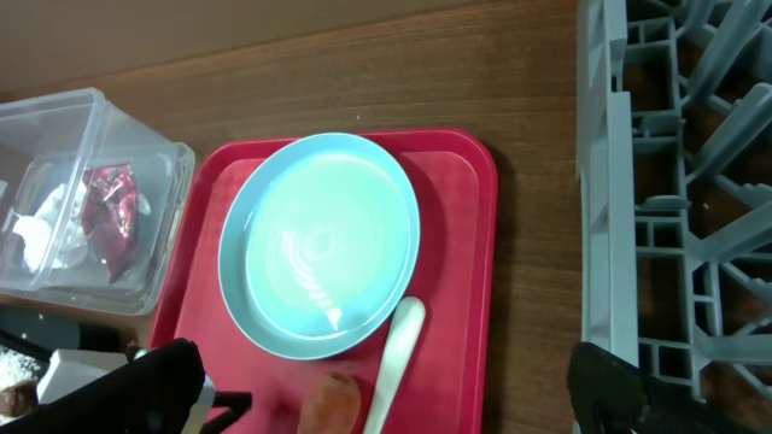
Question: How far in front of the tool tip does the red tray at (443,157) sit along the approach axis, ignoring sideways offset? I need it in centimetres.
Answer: Roughly 23.0 centimetres ahead of the tips.

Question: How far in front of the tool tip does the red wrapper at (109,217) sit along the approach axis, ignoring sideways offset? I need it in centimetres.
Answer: Roughly 29.8 centimetres ahead of the tips.

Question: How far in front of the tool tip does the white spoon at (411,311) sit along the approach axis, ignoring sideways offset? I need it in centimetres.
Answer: Roughly 15.2 centimetres ahead of the tips.

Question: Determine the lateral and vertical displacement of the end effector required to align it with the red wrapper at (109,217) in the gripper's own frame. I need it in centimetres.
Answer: The sideways and vertical offset from the gripper's axis to the red wrapper at (109,217) is 29.0 centimetres to the left and 10.0 centimetres down.

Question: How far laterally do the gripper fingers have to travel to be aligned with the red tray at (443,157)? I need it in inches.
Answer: Something like 1.9 inches to the right.

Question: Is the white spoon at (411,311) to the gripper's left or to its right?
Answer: From what I can see, right.

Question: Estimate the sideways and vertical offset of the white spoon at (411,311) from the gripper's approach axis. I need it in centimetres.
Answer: Go 2.0 centimetres to the right and 10.5 centimetres down.

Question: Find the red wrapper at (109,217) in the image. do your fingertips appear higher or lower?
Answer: The fingertips are lower in the image.

